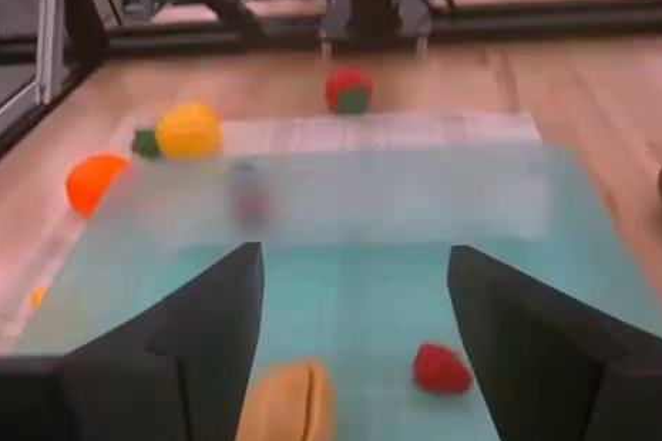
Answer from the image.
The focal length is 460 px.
Which side should I shove the small red strawberry at (443, 377) from, right or left, so it slides out of the frame across the more distant side edge?
Answer: right
From the viewpoint of someone looking out from the camera, is the small red strawberry at (443, 377) on their right or left?
Answer: right
